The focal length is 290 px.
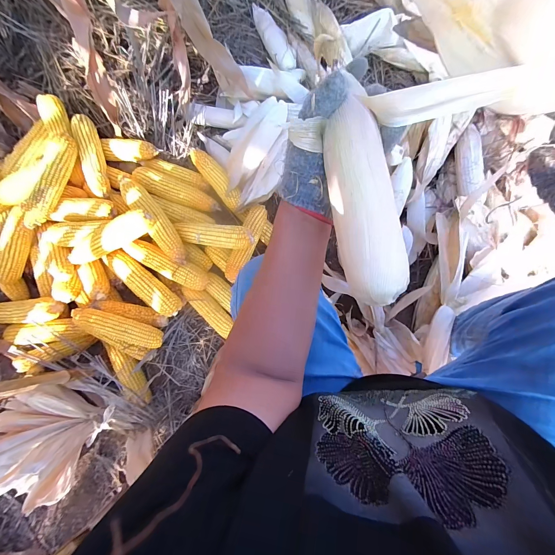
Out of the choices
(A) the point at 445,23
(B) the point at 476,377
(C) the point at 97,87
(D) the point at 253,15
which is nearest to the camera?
(A) the point at 445,23

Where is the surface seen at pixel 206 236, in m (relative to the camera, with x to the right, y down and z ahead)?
(-0.175, -0.101, 0.701)

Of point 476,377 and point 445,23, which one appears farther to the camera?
point 476,377

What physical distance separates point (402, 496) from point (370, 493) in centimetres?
2.7

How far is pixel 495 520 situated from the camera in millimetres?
163

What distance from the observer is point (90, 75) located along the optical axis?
0.627 m

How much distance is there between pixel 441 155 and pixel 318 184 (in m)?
0.605

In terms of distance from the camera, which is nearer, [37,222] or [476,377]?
[476,377]

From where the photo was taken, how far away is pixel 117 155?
778 millimetres

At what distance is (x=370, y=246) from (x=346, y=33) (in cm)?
86.1

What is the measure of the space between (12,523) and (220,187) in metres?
1.010

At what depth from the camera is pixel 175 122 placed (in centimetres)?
76.9

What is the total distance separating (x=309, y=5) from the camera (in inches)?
31.87

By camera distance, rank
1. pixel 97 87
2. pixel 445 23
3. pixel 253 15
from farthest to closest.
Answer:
1. pixel 253 15
2. pixel 97 87
3. pixel 445 23

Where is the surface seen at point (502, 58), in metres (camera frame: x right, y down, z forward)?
(0.201, -0.196, 0.255)

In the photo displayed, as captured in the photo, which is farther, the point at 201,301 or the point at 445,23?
the point at 201,301

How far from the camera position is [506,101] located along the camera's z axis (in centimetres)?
24.6

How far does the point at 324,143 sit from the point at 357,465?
288 millimetres

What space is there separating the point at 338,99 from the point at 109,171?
706mm

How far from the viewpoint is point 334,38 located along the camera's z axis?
768mm

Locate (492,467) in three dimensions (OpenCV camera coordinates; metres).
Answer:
(0.140, 0.124, 0.187)

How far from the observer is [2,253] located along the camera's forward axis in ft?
2.267

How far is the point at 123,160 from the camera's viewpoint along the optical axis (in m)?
0.790
